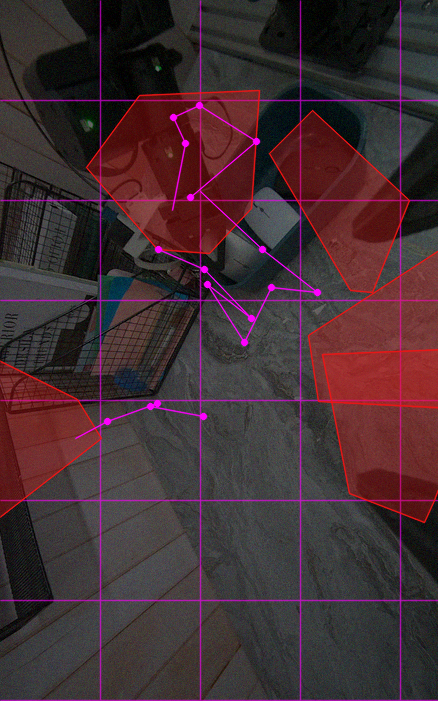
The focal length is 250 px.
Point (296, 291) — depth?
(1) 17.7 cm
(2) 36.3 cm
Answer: (2) 36.3 cm
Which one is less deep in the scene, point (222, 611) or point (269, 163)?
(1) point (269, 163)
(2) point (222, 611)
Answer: (1) point (269, 163)
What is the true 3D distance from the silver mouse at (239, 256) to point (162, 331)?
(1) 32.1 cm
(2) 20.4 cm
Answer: (2) 20.4 cm
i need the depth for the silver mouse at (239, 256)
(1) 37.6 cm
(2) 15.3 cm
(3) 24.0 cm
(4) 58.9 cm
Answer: (1) 37.6 cm
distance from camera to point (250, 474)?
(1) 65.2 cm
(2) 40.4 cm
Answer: (2) 40.4 cm
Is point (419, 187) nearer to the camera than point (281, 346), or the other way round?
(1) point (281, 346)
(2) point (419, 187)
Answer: (2) point (419, 187)
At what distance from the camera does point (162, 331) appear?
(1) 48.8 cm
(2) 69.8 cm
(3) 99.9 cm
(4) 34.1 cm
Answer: (1) 48.8 cm
